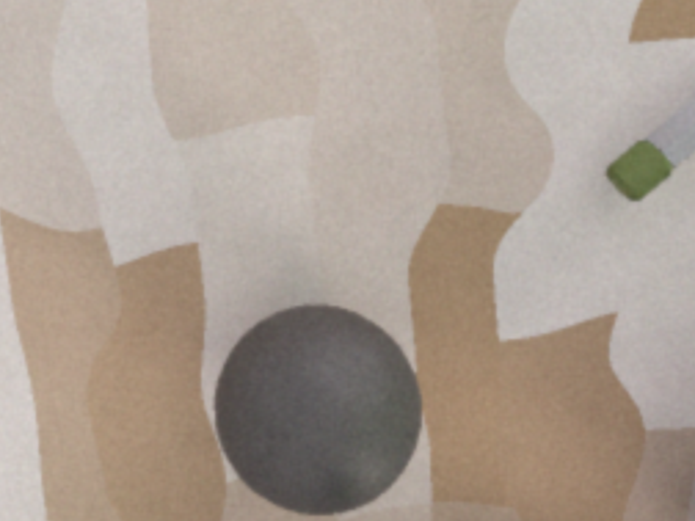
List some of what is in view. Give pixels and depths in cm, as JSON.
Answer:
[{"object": "ball", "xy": [318, 409], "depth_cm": 16.8}]

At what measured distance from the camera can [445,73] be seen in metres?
0.190

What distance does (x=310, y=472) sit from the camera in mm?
169

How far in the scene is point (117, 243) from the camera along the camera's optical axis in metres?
0.190

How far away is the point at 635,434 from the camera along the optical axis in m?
0.225

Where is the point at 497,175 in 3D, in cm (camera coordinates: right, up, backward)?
(3.0, 1.7, -19.9)

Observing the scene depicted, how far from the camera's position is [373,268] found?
0.201 metres

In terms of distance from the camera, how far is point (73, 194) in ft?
0.609

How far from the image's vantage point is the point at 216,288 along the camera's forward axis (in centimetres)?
19.7

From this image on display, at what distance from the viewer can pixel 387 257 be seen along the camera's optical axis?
0.659ft

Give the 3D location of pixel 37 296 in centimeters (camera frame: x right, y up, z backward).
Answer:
(-6.4, -0.7, -19.1)
